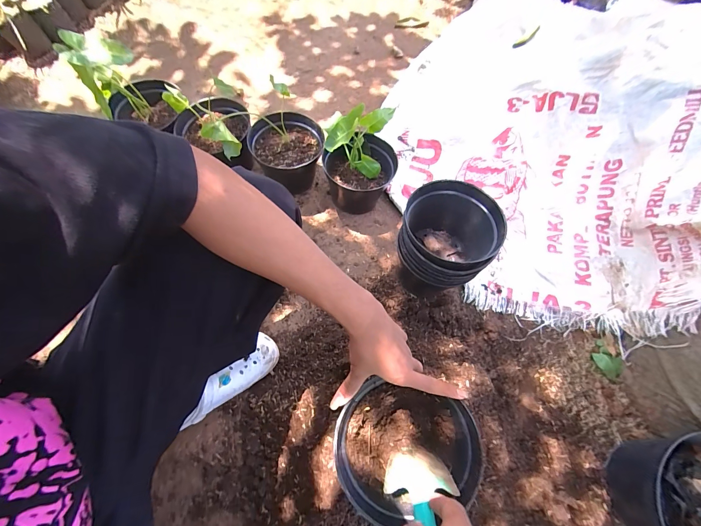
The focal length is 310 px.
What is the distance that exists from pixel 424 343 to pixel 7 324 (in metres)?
0.580

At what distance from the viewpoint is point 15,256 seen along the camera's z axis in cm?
19.8

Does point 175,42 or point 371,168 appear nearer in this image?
point 371,168

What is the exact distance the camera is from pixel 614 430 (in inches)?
24.08

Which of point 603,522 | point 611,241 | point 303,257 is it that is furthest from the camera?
point 611,241

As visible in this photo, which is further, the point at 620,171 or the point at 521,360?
the point at 620,171

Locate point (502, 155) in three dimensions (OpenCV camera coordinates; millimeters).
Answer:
(406, -288, 829)

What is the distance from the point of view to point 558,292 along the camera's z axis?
0.717 m

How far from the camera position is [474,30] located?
1169 millimetres

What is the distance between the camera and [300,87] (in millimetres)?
1016

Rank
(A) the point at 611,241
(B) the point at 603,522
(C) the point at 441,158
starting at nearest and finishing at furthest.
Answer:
(B) the point at 603,522 → (A) the point at 611,241 → (C) the point at 441,158

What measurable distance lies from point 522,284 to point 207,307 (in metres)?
0.697

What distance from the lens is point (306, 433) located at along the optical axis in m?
0.523

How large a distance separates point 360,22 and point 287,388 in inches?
52.58

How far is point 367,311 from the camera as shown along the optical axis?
1.135ft

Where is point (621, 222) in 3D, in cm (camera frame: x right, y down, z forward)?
(65.4, -9.7, 75.1)

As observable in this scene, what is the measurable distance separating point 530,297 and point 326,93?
0.840 metres

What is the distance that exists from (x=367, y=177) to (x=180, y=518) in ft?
2.447

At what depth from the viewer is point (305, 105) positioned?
3.193 ft

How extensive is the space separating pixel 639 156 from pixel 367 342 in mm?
798

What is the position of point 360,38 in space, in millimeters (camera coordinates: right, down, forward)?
(37, -845, 1174)

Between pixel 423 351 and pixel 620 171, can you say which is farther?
pixel 620 171

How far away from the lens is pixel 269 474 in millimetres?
547
